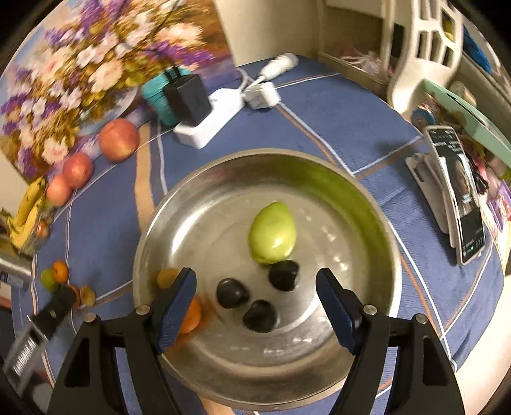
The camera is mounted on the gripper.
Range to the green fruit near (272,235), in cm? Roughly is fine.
~15 cm
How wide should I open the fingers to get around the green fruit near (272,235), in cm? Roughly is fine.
~4 cm
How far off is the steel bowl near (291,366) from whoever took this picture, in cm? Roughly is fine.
~13 cm
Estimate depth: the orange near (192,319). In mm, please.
~143 mm
